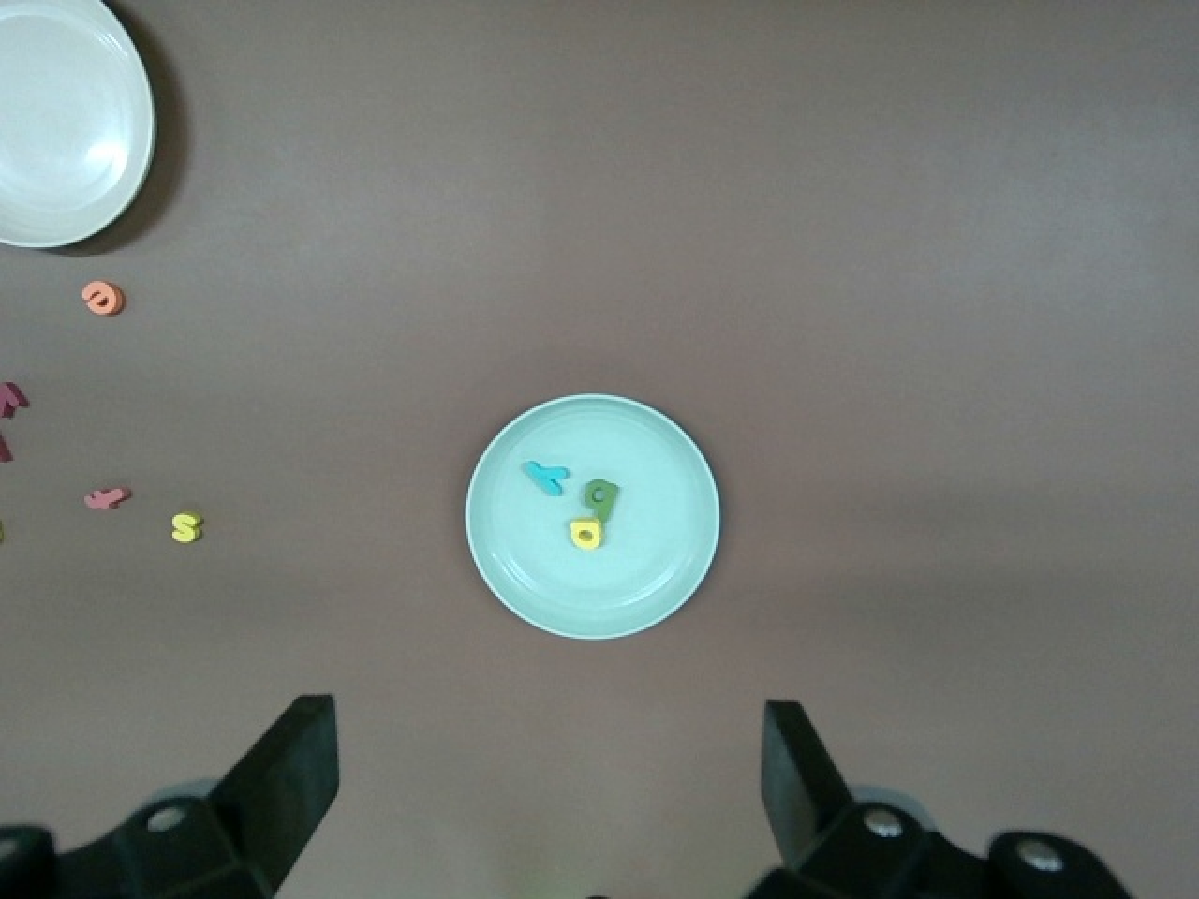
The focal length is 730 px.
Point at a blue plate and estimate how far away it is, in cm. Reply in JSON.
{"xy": [576, 589], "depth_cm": 59.7}
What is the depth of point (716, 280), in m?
0.55
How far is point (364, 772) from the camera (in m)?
0.64
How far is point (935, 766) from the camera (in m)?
0.62
